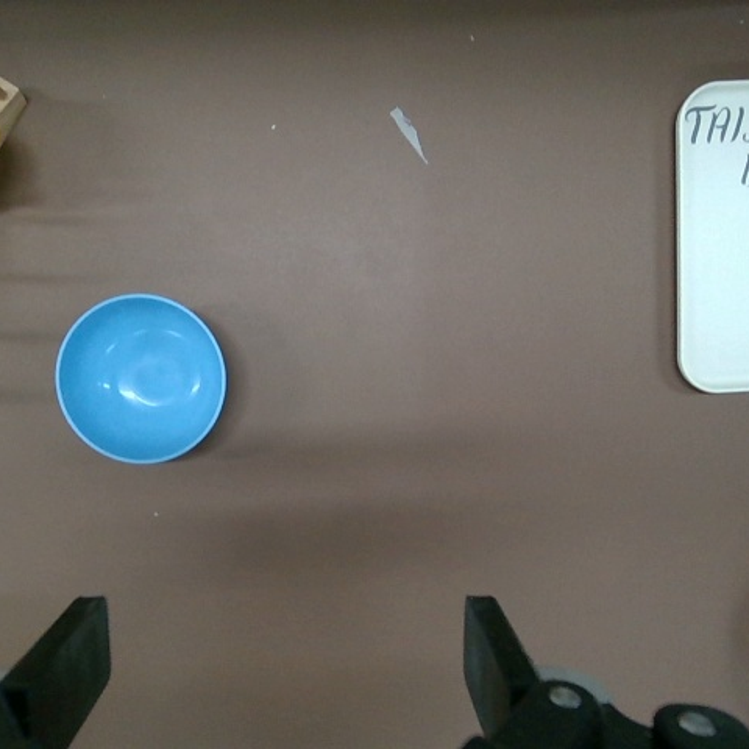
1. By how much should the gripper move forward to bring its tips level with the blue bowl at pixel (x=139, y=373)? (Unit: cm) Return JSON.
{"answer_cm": 35.2}
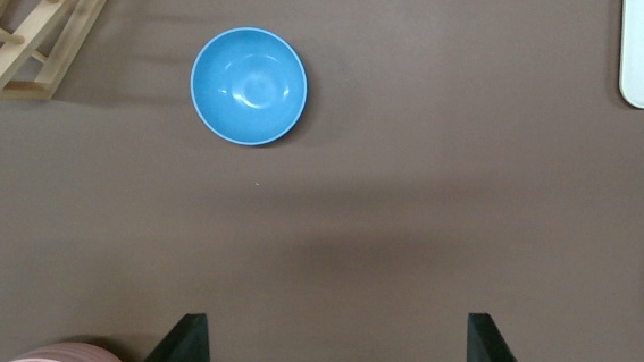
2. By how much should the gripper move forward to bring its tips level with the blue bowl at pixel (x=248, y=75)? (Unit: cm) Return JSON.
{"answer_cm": 38.8}
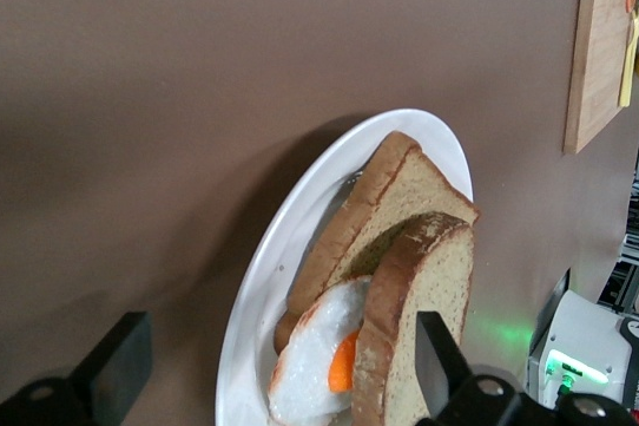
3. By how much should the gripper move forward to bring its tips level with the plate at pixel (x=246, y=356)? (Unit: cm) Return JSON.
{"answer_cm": 3.2}
